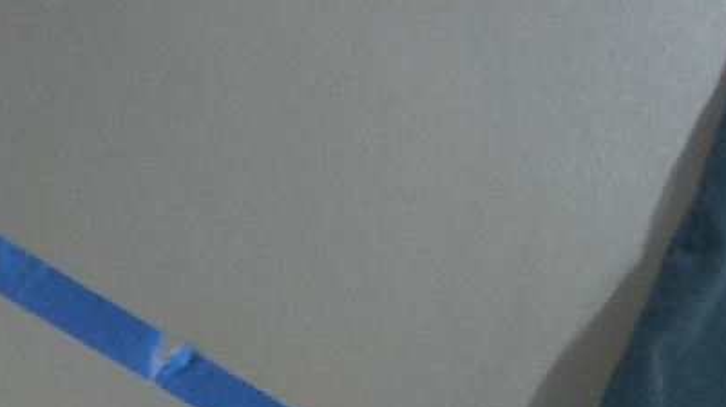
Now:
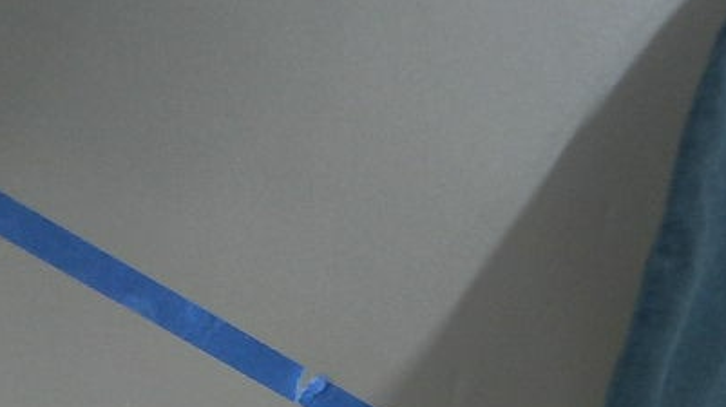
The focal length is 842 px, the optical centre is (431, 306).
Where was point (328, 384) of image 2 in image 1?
[195, 356]
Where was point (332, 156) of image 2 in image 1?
[203, 47]
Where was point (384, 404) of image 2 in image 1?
[274, 386]
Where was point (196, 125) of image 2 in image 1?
[14, 0]
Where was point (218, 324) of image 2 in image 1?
[42, 271]
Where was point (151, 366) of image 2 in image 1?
out of view
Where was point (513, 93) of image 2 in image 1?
out of view
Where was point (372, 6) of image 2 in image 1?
out of view
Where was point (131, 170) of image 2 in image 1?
out of view
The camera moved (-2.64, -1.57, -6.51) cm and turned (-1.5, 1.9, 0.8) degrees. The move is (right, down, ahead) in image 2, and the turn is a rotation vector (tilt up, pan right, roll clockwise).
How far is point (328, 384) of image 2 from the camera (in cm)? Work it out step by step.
In image 1: (195, 356)
Lens distortion: small
Corrected for the turn = (195, 356) rotated by (1.5, -1.9, -0.8) degrees = (165, 338)
Parallax in x = 165 - 328 = -163 px
Pixels from centre = 165 - 431 = -266 px
Depth = (focal length * move right - pixels from centre * move ahead) / parallax = (842 * (-2.64) - (-266) * (-6.51)) / (-163) = (-2222.88 - 1731.66) / (-163) = -3954.54 / (-163) = 24.3 cm
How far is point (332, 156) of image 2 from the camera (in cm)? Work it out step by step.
In image 1: (203, 47)
Lens distortion: small
Corrected for the turn = (203, 47) rotated by (1.5, -1.9, -0.8) degrees = (167, 23)
Parallax in x = 167 - 332 = -165 px
Pixels from centre = 167 - 431 = -264 px
Depth = (focal length * move right - pixels from centre * move ahead) / parallax = (842 * (-2.64) - (-264) * (-6.51)) / (-165) = (-2222.88 - 1718.64) / (-165) = -3941.52 / (-165) = 23.9 cm
